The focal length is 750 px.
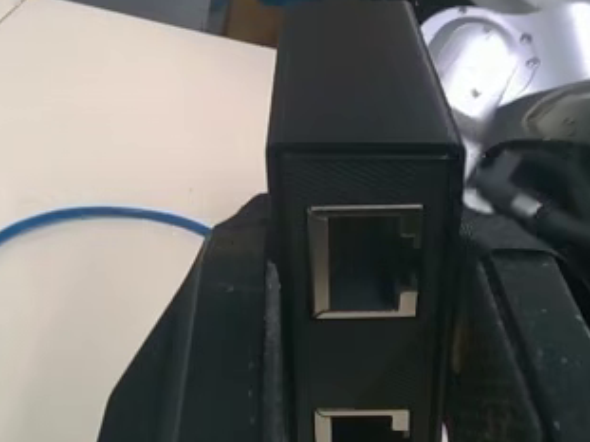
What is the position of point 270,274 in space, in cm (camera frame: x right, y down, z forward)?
(-0.2, 0.5, 7.6)

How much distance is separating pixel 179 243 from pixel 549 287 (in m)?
0.34

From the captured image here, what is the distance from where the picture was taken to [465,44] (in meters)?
0.32

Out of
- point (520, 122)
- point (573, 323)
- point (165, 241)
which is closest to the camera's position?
point (573, 323)

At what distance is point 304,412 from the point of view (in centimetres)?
8.9

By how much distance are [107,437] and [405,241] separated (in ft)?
0.11

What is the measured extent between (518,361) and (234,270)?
0.03 metres

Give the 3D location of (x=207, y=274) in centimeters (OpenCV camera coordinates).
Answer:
(-0.9, 0.5, 7.5)

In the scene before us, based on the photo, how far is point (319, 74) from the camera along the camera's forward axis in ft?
0.30

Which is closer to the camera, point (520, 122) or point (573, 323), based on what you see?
point (573, 323)

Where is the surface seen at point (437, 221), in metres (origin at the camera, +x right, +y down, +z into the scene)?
(0.015, 0.000, 0.077)

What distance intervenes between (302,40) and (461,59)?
0.772 ft

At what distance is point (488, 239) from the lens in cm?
7.8

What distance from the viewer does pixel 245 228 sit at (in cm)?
8.4

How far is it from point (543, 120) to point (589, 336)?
281 mm

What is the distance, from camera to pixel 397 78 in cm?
9.1

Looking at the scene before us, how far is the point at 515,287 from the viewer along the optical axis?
0.233 feet

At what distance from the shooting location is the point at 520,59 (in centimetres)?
32.6

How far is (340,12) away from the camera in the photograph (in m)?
0.11

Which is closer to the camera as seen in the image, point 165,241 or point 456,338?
point 456,338

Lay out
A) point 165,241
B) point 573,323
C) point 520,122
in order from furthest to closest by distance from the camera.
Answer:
point 165,241 > point 520,122 > point 573,323

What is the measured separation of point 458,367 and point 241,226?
0.092 feet
